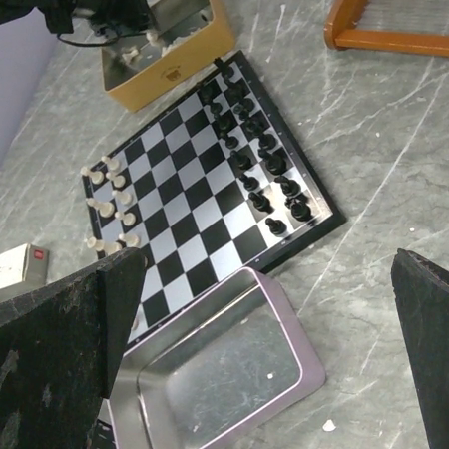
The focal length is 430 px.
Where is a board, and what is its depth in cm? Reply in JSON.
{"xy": [200, 228], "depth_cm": 47.4}
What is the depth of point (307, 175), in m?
0.436
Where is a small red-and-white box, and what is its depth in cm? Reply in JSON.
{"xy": [9, 274], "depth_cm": 57.0}
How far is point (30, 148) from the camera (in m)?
0.726
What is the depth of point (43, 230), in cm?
62.7
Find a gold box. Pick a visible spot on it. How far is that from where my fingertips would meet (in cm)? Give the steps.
Where the fingertips would meet: at (266, 262), depth: about 14.9 cm
Gold box: at (192, 17), depth: about 64.6 cm
Ahead = object depth - fingertip depth = 64.6 - 14.9 = 49.7 cm
Right of the fingertips: about -13.1 cm
Down from the fingertips: about -30.4 cm
Straight-line distance = sqrt(ahead^2 + right^2 + down^2) = sqrt(49.7^2 + (-13.1)^2 + (-30.4)^2) = 59.7 cm
